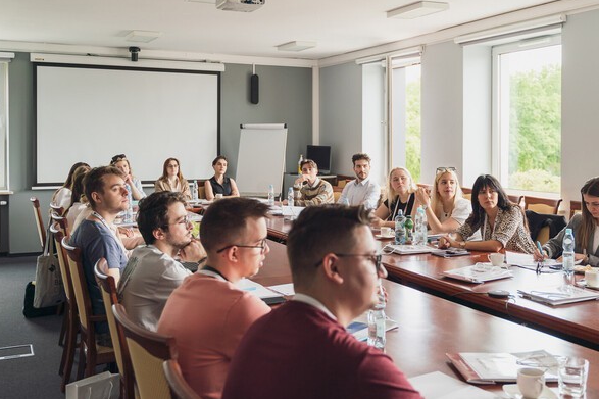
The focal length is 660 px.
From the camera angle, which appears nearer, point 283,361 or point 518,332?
point 283,361

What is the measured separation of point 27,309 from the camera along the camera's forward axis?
5441mm

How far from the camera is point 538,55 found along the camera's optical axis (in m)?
6.78

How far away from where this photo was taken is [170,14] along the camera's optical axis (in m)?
6.71

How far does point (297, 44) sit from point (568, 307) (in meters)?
6.42

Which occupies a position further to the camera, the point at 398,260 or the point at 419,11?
the point at 419,11

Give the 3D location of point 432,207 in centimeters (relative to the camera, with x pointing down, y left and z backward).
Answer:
(7, -108, -532)

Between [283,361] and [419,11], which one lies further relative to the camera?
[419,11]

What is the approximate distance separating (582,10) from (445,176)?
83.6 inches

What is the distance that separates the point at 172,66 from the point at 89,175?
5.94 m

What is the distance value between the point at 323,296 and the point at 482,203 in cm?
320

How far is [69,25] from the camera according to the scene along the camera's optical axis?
289 inches

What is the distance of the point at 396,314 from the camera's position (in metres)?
2.56

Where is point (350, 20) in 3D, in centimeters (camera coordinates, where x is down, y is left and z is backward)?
(-186, -54, -694)

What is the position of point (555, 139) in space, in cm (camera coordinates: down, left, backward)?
(-60, -256, -646)

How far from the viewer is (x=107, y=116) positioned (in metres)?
9.06

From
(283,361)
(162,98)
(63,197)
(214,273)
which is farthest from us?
(162,98)

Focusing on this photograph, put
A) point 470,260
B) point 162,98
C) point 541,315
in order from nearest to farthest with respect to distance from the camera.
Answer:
1. point 541,315
2. point 470,260
3. point 162,98

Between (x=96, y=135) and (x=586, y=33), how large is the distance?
6203 mm

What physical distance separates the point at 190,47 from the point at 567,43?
16.6ft

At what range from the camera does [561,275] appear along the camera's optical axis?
3.25 meters

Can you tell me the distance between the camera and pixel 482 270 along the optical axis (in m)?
3.34

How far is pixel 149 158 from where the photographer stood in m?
9.30
